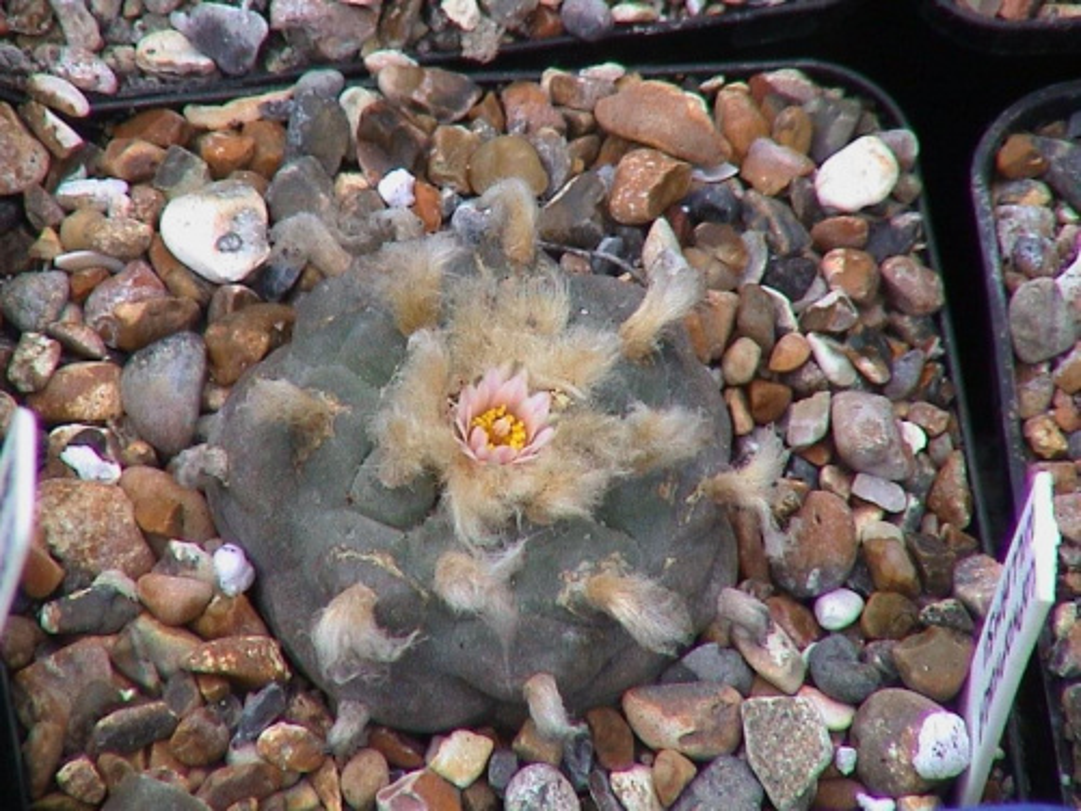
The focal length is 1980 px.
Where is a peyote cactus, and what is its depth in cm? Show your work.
Pixel: (481, 476)
Endpoints: (260, 593), (701, 368)
Span in the image = √((701 − 260)² + (593 − 368)²) = 495 px
True span ≈ 7.1 cm
Depth = focal length × true span ÷ span in the image = 1980 × 7.1 ÷ 495 = 28.4 cm
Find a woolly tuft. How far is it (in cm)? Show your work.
Pixel: (355, 636)
Endpoints: (338, 595), (370, 673)
Span in the image = √((370 − 338)² + (673 − 595)²) = 84 px
True span ≈ 1.1 cm
Depth = focal length × true span ÷ span in the image = 1980 × 1.1 ÷ 84 = 25.9 cm
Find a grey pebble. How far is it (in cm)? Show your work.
Pixel: (165, 390)
Endpoints: (156, 448), (176, 334)
Span in the image = √((176 − 156)² + (448 − 334)²) = 116 px
True span ≈ 1.8 cm
Depth = focal length × true span ÷ span in the image = 1980 × 1.8 ÷ 116 = 30.7 cm
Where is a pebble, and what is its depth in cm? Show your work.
Pixel: (664, 122)
Endpoints: (604, 98), (729, 148)
Span in the image = √((729 − 604)² + (148 − 98)²) = 135 px
True span ≈ 2.4 cm
Depth = focal length × true span ÷ span in the image = 1980 × 2.4 ÷ 135 = 35.2 cm
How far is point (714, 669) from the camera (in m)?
0.303
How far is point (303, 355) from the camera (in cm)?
29.7
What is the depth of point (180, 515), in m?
0.304
